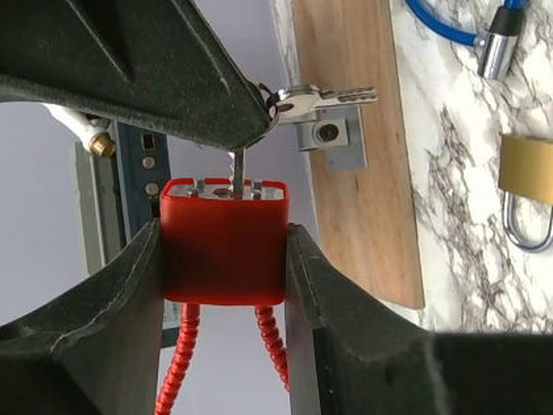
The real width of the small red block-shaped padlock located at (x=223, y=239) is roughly 3.1 cm.
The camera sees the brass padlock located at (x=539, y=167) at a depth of 42.3 cm.
